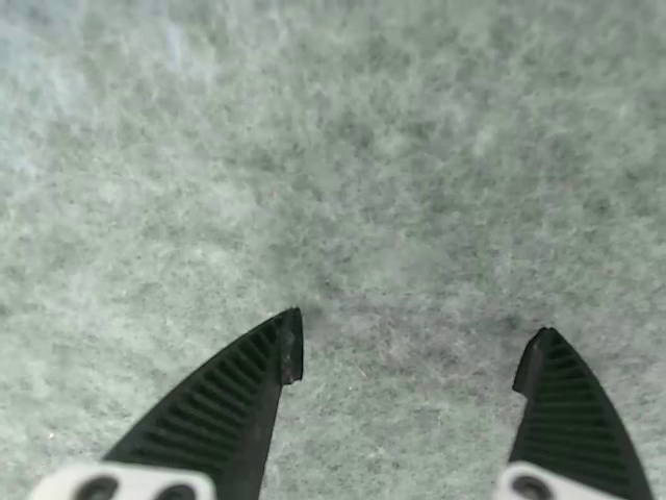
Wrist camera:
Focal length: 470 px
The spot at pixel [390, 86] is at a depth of 9.6 cm.
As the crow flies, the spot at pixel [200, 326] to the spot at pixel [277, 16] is 7.9 cm.
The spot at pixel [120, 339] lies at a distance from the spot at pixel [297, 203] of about 6.5 cm.
